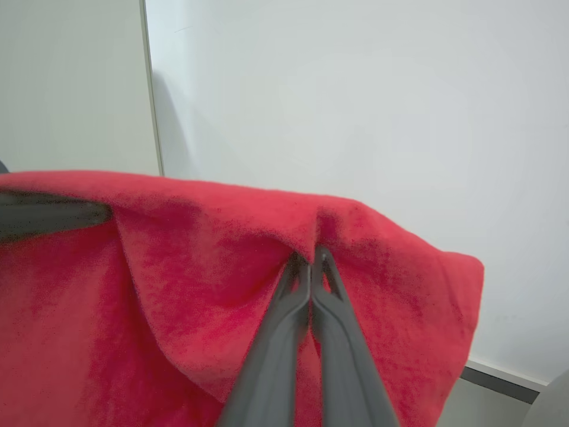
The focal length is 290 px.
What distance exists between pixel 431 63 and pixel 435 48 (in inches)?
0.99

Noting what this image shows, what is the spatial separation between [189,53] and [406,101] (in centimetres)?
69.8

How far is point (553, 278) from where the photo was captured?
0.501m

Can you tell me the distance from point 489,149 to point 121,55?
34.44 inches

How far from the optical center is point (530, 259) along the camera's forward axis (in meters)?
0.521

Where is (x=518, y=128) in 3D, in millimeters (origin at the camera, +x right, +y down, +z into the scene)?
(428, -158, 491)

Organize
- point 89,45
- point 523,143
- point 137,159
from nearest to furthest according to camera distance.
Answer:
point 523,143 < point 89,45 < point 137,159

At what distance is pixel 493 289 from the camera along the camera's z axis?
575 millimetres

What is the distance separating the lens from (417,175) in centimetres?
62.3

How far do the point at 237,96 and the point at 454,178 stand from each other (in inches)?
25.02

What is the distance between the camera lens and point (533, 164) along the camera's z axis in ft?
1.601

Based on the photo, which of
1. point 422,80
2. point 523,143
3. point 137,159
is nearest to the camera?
point 523,143

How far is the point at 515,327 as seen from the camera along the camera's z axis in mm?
563

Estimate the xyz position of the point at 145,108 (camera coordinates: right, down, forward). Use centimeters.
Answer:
(-38.0, -28.6, 84.9)

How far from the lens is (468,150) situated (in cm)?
55.1

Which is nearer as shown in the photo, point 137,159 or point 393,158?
point 393,158

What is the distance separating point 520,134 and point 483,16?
0.219 meters

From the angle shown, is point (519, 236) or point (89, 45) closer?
point (519, 236)

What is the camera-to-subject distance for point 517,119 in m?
0.489

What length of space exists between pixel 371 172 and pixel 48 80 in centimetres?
70.9

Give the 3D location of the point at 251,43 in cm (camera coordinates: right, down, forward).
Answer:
(-8.6, -44.9, 80.5)

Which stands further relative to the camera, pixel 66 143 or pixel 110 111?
pixel 110 111

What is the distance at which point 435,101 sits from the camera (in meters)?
0.568
